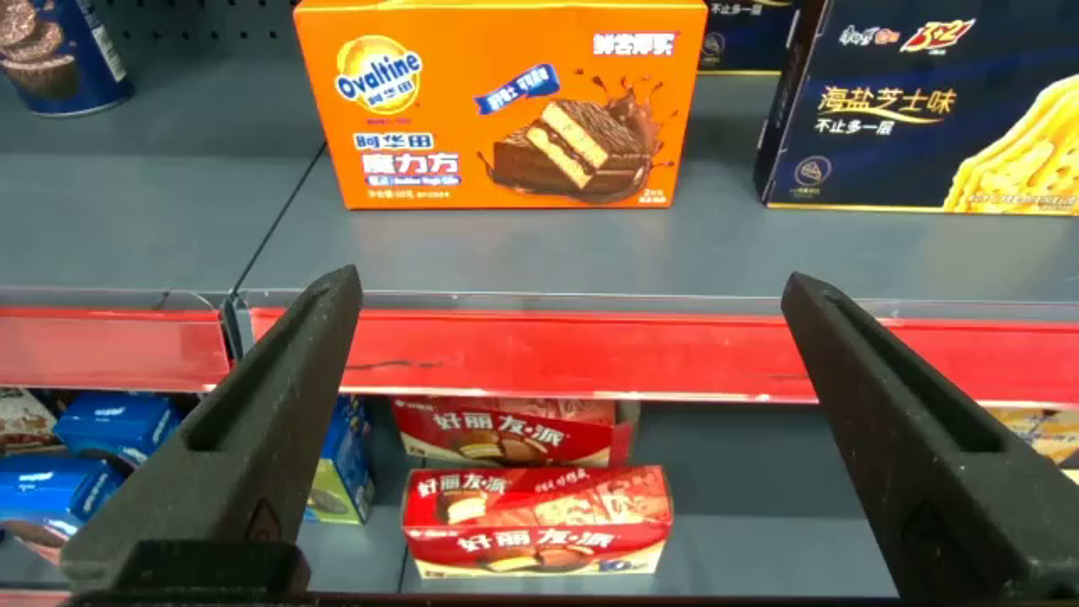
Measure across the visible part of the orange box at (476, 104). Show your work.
Actual size ≈ 17.0 cm
Edge pixels: (317, 104), (688, 104)
Size in pixels = 688 - 317 = 371 px
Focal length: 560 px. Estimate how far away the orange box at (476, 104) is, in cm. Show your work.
Depth = focal length · actual size / size in pixels = 560 · 17.0 / 371 = 25.7 cm
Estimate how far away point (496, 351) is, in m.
0.25
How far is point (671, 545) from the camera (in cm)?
56.3
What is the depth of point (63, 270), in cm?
26.7
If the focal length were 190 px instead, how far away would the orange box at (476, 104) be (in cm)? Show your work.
Depth = focal length · actual size / size in pixels = 190 · 17.0 / 371 = 8.7 cm
